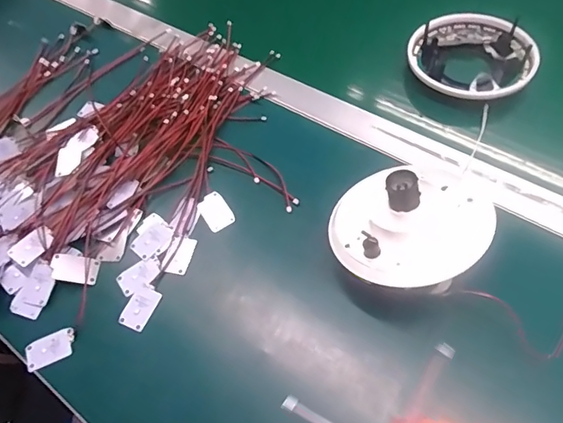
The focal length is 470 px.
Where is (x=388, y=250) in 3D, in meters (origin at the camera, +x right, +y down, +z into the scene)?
(0.081, 0.030, 0.356)

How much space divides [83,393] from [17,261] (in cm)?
13.1

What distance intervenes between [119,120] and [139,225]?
0.421ft

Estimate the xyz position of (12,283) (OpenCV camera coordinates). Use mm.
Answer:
(-241, 65, 421)

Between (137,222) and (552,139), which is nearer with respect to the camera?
(137,222)

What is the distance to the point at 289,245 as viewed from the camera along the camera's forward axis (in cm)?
42.2

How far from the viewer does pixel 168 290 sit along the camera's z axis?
41.4cm

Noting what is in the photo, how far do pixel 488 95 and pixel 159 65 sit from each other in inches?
14.40

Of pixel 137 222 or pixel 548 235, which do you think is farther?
pixel 137 222

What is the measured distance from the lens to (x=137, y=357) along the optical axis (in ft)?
1.278

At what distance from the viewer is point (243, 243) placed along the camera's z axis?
0.430 meters

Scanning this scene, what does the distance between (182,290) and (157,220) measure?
7.7cm

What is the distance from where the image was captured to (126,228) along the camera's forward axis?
0.447m

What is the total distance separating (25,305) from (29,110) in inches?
10.28

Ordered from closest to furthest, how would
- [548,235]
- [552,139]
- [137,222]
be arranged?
[548,235], [137,222], [552,139]

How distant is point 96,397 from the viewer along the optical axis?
15.02 inches

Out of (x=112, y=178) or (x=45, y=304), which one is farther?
(x=112, y=178)

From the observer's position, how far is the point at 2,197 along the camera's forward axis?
46.3 cm

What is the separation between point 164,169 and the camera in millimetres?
471

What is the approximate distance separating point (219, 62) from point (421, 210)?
0.317m

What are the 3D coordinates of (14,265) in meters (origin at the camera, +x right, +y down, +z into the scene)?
(-0.245, 0.049, 0.430)

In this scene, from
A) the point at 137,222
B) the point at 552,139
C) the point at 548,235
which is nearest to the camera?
the point at 548,235

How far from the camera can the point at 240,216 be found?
1.465ft
